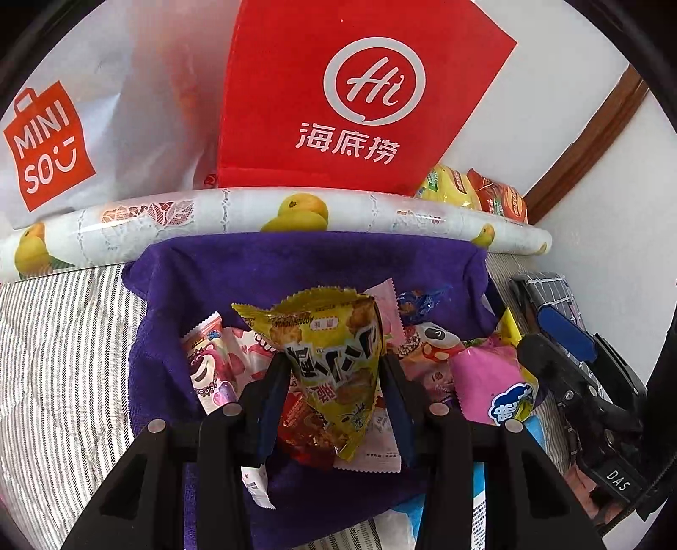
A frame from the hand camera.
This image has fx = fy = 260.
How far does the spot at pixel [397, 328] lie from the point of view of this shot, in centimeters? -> Looks like 17.6 centimeters.
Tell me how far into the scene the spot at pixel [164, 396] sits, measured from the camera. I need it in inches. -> It's about 4.4 inches away.
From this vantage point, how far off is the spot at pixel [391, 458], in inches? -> 5.3 inches from the camera.
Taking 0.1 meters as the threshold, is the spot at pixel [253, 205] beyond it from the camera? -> Yes.
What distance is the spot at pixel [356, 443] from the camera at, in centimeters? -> It's 10.6 centimeters away.
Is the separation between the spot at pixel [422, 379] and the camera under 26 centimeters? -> Yes.
